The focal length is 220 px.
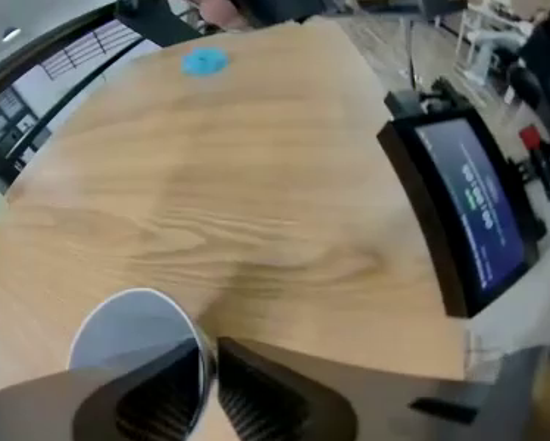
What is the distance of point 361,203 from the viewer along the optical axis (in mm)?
277

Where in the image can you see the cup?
(128,328)

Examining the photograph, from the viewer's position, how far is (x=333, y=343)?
193 mm

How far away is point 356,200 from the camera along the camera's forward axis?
0.28 meters

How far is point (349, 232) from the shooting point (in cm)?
25.6

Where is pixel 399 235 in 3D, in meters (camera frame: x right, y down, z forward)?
(0.140, 0.016, 0.252)

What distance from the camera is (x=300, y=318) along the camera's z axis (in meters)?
0.21

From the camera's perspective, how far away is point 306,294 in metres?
0.22

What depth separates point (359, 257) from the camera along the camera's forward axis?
0.783 ft

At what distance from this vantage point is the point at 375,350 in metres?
0.19

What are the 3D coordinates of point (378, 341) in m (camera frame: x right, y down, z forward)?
(0.100, 0.107, 0.193)
